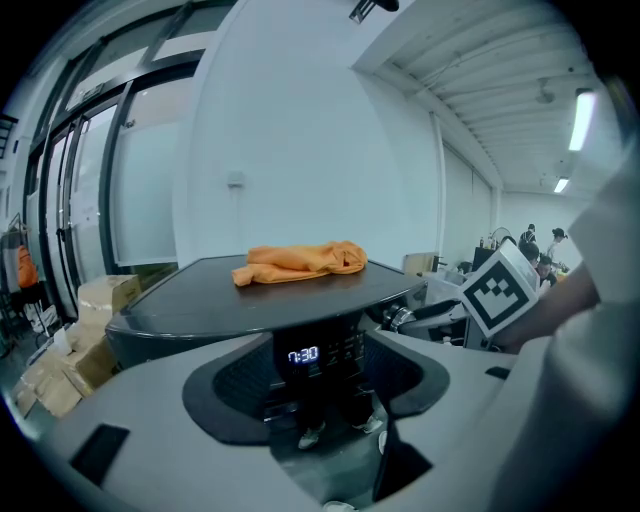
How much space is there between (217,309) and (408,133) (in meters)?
1.797

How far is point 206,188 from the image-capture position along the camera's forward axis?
691 mm

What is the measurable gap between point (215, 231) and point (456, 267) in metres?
2.980

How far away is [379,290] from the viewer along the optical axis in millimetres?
253

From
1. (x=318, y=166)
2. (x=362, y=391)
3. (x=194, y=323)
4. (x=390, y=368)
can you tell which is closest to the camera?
(x=390, y=368)

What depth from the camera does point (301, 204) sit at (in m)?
0.897

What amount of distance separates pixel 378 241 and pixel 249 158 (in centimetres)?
106.4

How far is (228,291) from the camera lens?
24.8 cm

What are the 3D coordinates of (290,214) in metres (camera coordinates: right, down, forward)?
(-0.177, -0.264, 0.889)

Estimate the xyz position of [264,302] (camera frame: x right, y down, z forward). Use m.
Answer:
(-0.084, 0.068, 0.217)

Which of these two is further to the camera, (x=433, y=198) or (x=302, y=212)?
(x=433, y=198)

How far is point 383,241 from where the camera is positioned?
117.5cm

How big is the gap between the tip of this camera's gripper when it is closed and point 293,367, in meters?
0.118

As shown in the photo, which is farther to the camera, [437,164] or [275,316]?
[437,164]

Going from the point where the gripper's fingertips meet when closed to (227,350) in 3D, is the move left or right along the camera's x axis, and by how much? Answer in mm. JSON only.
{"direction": "left", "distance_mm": 52}

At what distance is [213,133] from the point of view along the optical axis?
624mm

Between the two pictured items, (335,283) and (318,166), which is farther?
(318,166)

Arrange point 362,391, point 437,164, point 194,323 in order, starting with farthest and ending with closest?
point 437,164, point 362,391, point 194,323

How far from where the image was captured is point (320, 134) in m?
0.830

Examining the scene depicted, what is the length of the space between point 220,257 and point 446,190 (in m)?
2.350

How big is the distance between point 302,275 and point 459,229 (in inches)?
102.27

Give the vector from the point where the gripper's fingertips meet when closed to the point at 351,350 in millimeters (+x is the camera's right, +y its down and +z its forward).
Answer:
(40, 86, 95)

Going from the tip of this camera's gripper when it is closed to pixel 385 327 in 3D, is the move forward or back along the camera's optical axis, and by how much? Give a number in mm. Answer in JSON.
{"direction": "forward", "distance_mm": 121}

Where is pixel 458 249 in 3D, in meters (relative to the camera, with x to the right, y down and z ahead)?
(2.124, -0.131, 1.844)

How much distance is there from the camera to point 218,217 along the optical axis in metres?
0.750

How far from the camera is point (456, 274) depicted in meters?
1.268

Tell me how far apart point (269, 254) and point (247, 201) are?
60.4cm
